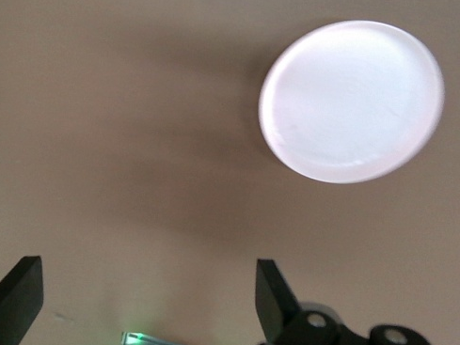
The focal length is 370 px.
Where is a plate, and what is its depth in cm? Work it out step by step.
Location: (353, 95)
Edges: (260, 101), (442, 101)
Apparent size = 442 - 260 = 182 px
Actual size ≈ 18.7 cm
Distance = focal length × actual size / apparent size = 370 × 18.7 / 182 = 38.0 cm
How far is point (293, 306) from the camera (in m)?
0.115
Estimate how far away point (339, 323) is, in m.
0.103
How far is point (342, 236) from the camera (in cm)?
47.7
